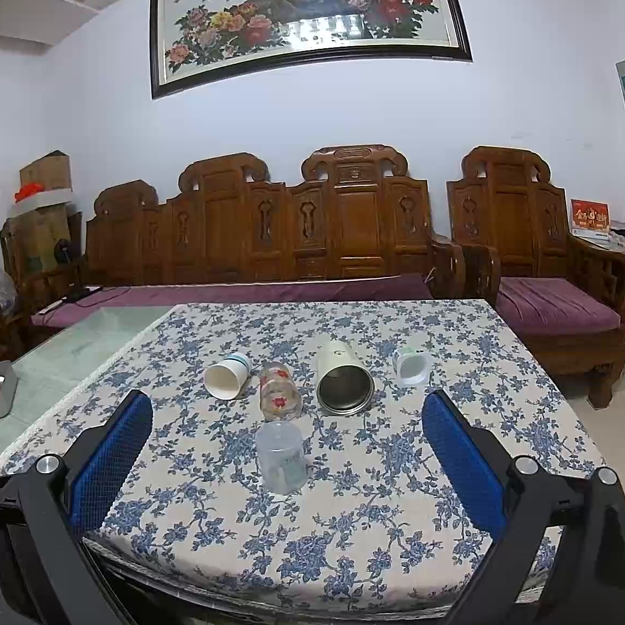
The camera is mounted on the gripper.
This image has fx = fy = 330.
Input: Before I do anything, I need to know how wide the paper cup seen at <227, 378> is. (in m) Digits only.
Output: 0.093
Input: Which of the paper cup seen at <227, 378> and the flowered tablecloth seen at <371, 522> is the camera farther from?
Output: paper cup
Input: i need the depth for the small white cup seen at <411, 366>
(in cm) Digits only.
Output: 55.4
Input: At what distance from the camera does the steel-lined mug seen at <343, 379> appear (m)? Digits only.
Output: 0.534
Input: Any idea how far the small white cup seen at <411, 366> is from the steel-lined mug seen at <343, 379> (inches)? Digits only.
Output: 5.1
